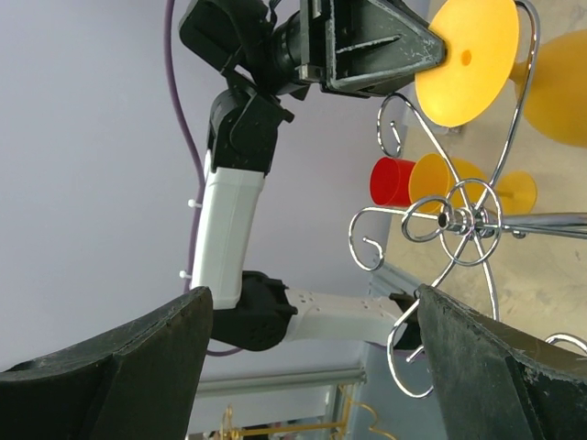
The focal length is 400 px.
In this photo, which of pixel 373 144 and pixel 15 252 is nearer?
pixel 15 252

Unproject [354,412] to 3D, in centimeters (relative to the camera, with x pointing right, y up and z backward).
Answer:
(15.4, -48.5, -98.5)

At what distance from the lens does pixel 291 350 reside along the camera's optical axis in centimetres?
93.2

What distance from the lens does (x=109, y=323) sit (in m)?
0.787

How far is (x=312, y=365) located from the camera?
3.145 ft

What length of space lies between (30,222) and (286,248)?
467mm

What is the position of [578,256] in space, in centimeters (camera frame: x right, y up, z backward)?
(36.7, -4.7, -48.6)

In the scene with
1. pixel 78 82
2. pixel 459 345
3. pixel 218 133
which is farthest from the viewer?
pixel 78 82

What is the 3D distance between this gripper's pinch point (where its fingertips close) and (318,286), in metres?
0.777

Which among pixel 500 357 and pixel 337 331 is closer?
pixel 500 357

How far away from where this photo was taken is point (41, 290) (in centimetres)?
73.5

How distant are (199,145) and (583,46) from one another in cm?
63.7

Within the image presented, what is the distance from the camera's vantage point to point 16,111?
26.17 inches

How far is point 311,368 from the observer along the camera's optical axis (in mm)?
962

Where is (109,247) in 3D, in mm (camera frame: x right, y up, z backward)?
(-339, -52, -756)

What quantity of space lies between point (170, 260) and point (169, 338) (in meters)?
0.724

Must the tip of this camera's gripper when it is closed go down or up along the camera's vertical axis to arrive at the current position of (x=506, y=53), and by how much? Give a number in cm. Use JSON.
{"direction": "up", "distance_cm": 11.0}

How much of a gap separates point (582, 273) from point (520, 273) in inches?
3.61

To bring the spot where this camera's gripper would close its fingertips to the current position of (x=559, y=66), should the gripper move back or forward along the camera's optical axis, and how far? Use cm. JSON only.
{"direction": "forward", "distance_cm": 9.4}

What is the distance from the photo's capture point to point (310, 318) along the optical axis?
21.17 inches

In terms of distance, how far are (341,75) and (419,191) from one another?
1.054 feet

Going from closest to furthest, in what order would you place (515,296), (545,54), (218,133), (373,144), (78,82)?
1. (545,54)
2. (218,133)
3. (515,296)
4. (78,82)
5. (373,144)

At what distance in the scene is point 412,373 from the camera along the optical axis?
792 millimetres

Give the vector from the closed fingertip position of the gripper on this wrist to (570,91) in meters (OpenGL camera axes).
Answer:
(0.169, 0.110, -0.094)

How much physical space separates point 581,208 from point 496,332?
0.505 meters

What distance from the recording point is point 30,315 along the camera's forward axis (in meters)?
0.738

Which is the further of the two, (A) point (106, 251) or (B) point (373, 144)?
(B) point (373, 144)
